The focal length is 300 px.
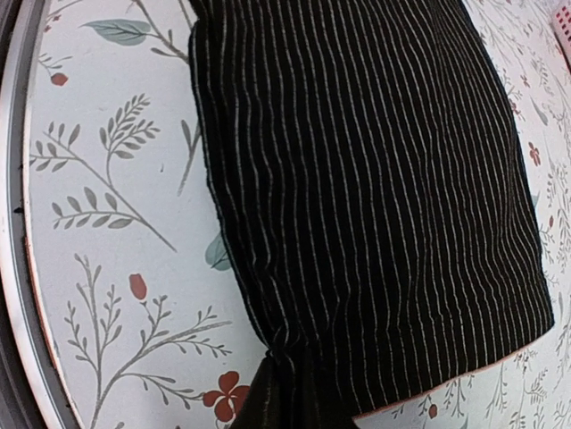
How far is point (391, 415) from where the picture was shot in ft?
0.343

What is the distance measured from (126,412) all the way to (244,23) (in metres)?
0.157

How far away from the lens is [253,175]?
0.331 feet

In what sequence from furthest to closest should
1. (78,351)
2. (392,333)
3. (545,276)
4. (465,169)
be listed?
(545,276) > (465,169) > (392,333) > (78,351)

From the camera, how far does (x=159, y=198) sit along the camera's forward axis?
3.74 inches

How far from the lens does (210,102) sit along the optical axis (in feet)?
0.337

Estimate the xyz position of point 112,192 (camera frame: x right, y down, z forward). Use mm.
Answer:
(-59, -7, 91)

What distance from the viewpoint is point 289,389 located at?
2.83 inches

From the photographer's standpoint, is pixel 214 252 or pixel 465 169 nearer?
pixel 214 252

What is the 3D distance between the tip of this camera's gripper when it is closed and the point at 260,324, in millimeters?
18

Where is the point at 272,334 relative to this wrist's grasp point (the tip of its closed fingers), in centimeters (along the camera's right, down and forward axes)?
(-0.6, -1.2, 0.3)

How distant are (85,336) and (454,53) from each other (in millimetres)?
215

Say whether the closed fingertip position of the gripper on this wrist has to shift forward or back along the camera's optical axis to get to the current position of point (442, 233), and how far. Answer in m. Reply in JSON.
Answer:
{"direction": "forward", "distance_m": 0.023}

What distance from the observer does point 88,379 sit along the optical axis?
3.07 inches

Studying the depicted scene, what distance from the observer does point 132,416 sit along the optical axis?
80mm

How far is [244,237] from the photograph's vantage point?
0.324 ft

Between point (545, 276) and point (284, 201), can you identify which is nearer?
point (284, 201)

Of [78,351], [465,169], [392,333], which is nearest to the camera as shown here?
[78,351]

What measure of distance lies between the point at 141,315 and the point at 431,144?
0.132 m

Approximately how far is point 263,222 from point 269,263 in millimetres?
14

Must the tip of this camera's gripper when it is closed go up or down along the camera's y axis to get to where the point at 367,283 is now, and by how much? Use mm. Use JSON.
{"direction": "up", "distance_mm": 27}

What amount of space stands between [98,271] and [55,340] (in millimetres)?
31

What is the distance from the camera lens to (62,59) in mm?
91

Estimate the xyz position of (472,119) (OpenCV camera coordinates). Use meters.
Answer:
(0.094, -0.047, 0.131)

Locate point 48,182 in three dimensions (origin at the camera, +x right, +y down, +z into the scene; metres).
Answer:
(-0.084, -0.011, 0.084)

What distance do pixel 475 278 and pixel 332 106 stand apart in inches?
3.89
